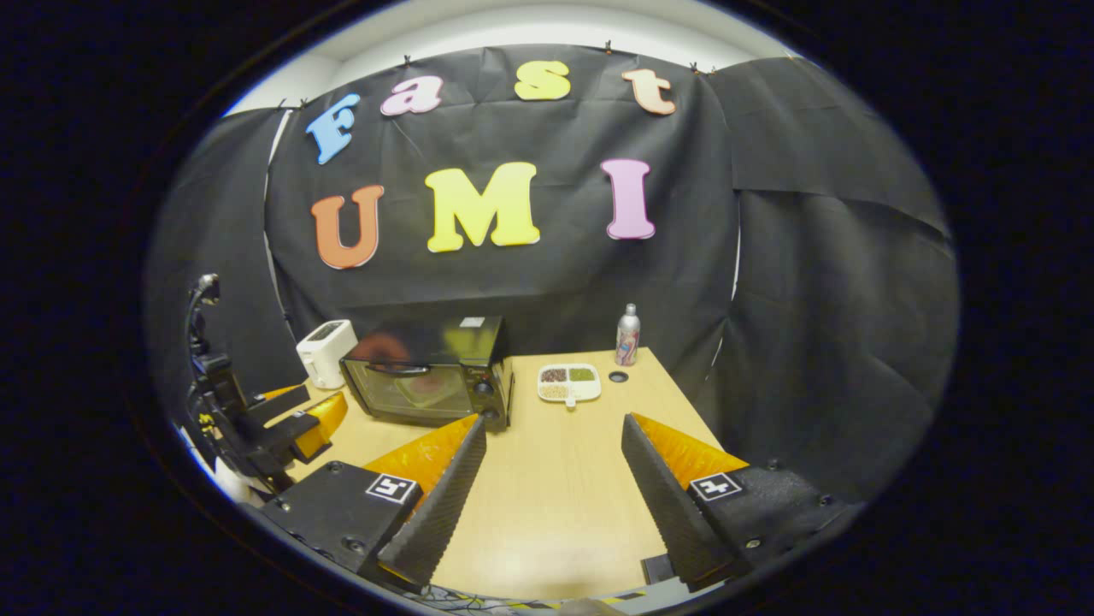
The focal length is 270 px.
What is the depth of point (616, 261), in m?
0.86
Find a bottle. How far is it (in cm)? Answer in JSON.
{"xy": [628, 322], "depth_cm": 71.1}
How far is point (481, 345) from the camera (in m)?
0.52
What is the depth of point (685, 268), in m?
0.88
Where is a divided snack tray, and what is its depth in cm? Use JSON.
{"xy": [564, 379], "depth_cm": 68.0}
